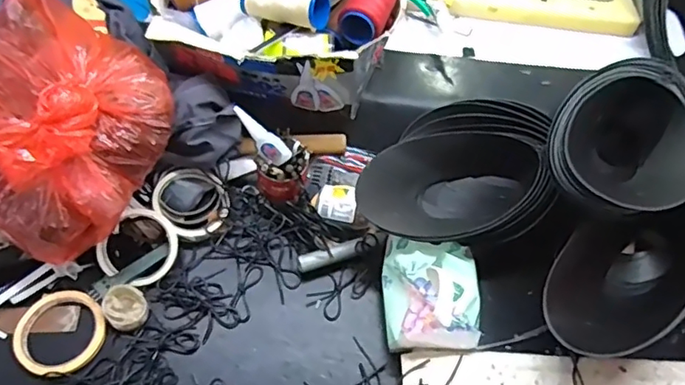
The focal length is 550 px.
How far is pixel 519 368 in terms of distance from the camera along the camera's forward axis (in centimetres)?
61.0

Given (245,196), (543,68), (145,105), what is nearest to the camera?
(145,105)

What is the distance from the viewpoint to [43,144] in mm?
528

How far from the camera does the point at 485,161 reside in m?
0.727

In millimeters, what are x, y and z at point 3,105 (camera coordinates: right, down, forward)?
(-368, -94, 596)

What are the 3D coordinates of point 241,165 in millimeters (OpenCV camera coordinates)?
(-140, -37, 756)

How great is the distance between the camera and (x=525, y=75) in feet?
2.554

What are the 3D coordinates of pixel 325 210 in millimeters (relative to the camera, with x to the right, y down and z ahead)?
(-20, 22, 679)

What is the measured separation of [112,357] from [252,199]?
0.245 m

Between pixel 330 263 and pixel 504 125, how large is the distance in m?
0.280

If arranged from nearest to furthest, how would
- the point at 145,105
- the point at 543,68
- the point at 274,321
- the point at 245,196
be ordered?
the point at 145,105 → the point at 274,321 → the point at 245,196 → the point at 543,68

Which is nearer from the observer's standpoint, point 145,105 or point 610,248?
point 145,105

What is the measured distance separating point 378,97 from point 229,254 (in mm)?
287

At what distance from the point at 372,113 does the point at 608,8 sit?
407 mm

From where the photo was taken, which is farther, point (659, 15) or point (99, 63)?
point (659, 15)

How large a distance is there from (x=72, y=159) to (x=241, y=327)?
10.27 inches

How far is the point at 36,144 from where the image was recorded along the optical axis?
54.8 centimetres

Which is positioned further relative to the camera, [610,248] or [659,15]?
[659,15]

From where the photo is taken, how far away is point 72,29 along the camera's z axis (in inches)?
23.90

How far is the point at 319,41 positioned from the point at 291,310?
1.045ft

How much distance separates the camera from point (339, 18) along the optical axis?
65.0 cm

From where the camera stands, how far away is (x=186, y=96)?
652mm

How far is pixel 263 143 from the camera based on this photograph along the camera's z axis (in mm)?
661
